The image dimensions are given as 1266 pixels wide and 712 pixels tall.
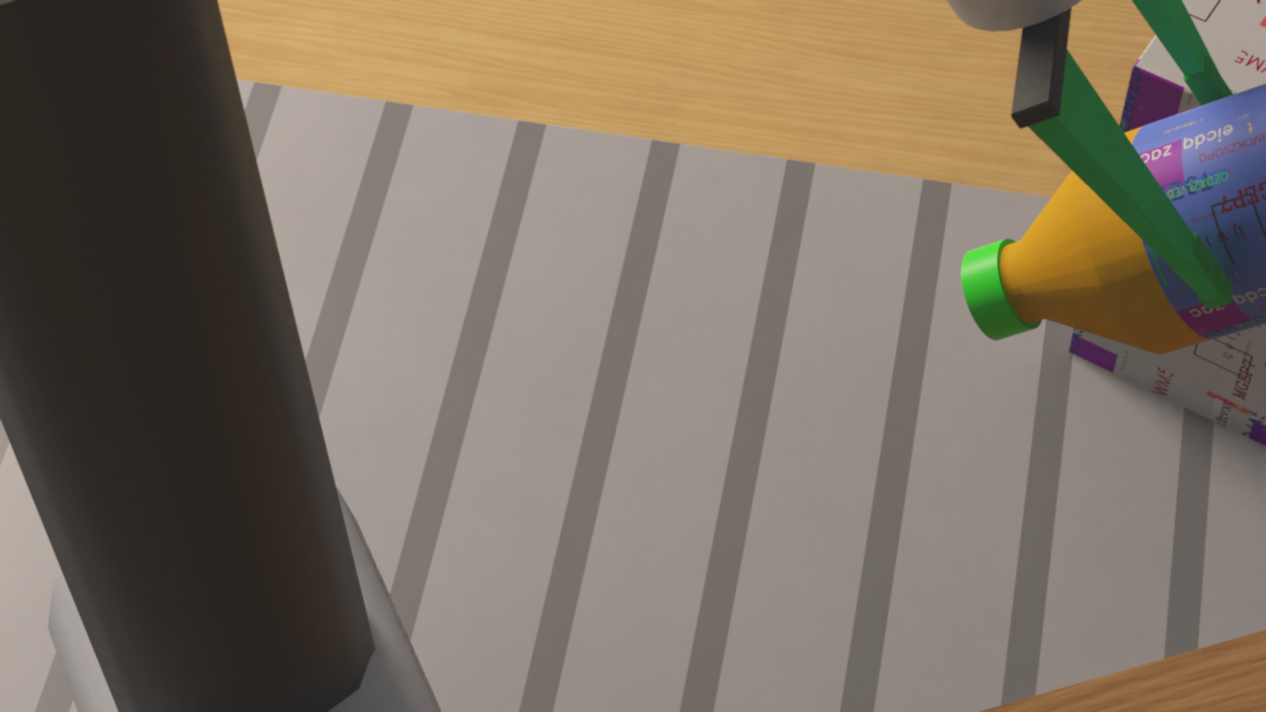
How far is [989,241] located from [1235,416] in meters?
0.126

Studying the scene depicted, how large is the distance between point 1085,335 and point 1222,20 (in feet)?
0.503

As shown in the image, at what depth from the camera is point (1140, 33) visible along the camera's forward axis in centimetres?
208.1

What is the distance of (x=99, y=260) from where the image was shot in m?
0.631

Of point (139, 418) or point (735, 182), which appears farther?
point (735, 182)

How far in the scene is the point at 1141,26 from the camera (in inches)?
82.08

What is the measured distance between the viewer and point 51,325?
64.9cm

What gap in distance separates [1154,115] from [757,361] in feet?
0.640

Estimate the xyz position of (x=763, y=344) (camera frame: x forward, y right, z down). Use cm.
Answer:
(112.6, 5.1, -0.4)

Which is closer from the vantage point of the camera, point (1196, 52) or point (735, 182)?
point (1196, 52)

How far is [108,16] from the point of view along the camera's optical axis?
0.578 metres

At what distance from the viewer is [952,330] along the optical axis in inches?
44.54

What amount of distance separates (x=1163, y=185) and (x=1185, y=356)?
9.47 inches

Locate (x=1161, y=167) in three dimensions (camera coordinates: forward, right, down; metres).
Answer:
(0.861, 0.157, -0.056)

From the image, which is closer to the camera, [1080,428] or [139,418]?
[139,418]

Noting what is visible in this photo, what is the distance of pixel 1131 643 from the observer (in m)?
1.047

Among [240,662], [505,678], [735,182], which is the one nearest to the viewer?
[240,662]

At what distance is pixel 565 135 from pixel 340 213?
0.099 metres

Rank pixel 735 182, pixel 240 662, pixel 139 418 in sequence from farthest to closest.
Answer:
pixel 735 182 > pixel 240 662 > pixel 139 418

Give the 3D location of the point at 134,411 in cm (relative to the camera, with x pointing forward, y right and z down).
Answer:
(67.8, -11.6, 1.3)

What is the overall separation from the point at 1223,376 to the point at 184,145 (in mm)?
562

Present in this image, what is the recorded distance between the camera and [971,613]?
1.053 meters

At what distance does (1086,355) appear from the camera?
3.676 ft
